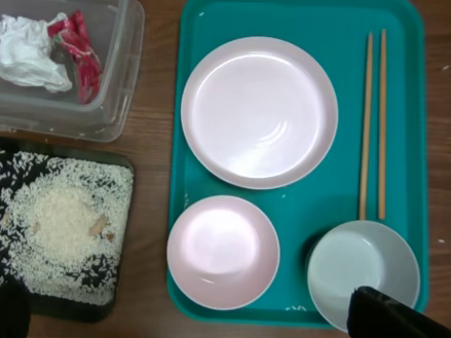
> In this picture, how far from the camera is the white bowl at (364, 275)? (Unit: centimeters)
39.1
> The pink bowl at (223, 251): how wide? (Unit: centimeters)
12.0
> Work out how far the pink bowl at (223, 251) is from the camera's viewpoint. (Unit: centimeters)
39.0
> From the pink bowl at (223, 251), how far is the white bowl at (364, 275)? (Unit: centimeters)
16.9
